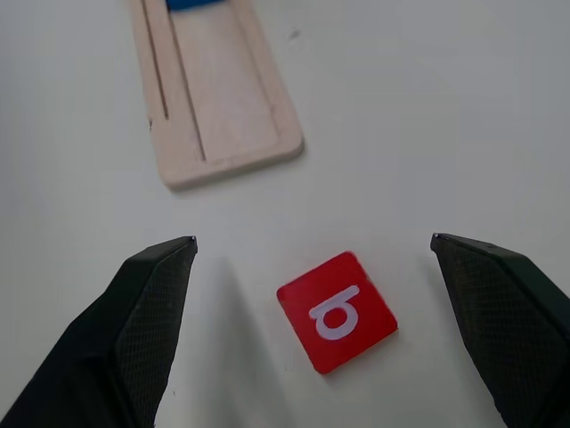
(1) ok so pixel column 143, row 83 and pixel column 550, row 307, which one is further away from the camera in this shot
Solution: pixel column 143, row 83
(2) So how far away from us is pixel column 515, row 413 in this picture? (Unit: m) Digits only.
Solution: 0.067
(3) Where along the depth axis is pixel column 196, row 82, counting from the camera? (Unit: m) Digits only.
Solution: 0.152
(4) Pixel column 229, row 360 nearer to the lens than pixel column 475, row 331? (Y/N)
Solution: N
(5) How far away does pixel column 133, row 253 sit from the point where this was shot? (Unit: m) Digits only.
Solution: 0.130
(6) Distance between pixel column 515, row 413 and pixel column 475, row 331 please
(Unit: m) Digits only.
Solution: 0.018
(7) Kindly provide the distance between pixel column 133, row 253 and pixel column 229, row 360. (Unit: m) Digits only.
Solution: 0.052
